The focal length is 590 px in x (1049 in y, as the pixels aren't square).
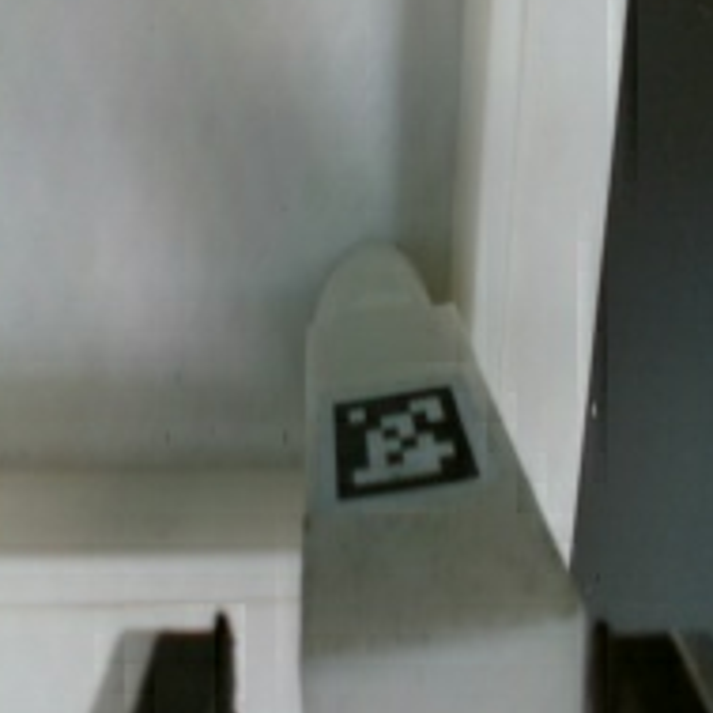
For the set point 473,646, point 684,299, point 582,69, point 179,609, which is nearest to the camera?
point 473,646

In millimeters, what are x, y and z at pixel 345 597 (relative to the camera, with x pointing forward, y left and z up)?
(71, 1, -16)

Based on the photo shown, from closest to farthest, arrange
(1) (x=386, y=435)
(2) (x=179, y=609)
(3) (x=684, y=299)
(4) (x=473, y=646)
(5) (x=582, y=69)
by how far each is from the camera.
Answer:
1. (4) (x=473, y=646)
2. (1) (x=386, y=435)
3. (5) (x=582, y=69)
4. (2) (x=179, y=609)
5. (3) (x=684, y=299)

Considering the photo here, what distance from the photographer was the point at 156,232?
14.7 centimetres

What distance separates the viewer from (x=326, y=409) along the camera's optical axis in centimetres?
10.2

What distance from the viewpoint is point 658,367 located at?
0.166 meters

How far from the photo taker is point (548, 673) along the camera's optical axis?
66 mm

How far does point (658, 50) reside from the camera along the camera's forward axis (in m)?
0.149

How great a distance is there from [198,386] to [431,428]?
0.267 ft

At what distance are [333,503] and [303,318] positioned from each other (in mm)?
72

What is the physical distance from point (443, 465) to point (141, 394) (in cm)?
9.7

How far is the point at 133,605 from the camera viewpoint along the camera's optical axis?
0.459ft

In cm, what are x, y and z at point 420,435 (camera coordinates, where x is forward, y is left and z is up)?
(9.3, -1.0, -0.7)

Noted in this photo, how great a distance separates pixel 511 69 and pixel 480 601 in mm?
71

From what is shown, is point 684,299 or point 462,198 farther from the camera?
point 684,299

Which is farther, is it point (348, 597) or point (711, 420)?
point (711, 420)

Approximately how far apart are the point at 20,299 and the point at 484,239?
0.366 feet

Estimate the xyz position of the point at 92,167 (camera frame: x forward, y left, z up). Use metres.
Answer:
(0.143, 0.063, 0.025)

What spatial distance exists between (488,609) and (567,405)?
7.4 cm

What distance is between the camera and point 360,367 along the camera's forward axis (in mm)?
102

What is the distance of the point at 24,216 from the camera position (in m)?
0.145

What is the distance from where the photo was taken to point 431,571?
0.073 m

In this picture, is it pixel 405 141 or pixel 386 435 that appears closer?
pixel 386 435
